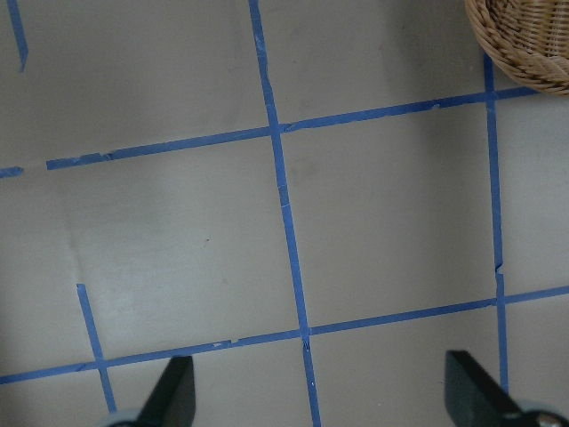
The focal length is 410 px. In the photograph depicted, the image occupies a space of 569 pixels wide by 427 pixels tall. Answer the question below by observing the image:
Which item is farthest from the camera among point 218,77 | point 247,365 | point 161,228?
point 247,365

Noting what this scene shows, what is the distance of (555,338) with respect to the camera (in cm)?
50.3

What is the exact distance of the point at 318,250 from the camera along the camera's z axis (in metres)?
0.473

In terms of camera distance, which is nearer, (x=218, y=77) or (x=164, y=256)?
(x=218, y=77)

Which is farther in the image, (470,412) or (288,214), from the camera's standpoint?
(288,214)

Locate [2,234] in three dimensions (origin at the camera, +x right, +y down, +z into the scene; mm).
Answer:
(-316, 23, 458)

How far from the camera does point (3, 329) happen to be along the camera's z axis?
479 mm

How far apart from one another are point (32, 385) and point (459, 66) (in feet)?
2.006

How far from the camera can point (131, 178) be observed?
0.450 m

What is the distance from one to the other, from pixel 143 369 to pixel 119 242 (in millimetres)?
158

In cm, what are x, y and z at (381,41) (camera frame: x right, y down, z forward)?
(10.0, -18.0, 43.2)

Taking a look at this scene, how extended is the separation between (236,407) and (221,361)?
0.212 feet

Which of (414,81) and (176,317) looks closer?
(414,81)

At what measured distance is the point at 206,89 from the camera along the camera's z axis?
435 millimetres

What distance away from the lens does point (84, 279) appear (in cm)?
47.0

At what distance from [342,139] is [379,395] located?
1.035ft

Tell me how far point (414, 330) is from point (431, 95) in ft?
0.891

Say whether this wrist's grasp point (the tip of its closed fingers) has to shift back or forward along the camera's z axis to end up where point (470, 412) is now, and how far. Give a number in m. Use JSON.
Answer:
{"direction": "back", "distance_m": 0.036}

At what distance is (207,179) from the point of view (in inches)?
17.83

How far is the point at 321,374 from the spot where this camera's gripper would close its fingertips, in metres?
0.370

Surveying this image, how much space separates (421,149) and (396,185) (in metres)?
0.048

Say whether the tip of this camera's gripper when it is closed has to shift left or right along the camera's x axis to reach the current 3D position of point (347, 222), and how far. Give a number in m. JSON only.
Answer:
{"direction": "right", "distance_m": 0.057}

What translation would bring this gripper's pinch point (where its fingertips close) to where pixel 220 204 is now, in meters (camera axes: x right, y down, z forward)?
(-0.084, -0.068, 0.299)

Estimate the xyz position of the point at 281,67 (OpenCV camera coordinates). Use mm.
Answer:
(-5, -153, 434)

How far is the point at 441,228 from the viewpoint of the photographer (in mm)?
473

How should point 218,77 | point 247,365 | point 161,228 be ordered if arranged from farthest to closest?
point 247,365 → point 161,228 → point 218,77

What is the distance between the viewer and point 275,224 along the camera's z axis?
465mm
